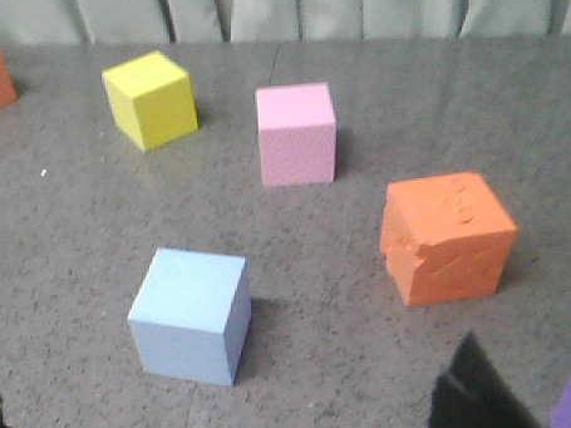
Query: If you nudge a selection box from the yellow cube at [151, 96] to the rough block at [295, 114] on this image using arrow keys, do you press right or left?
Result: right
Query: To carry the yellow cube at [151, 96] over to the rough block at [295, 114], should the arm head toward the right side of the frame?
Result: yes
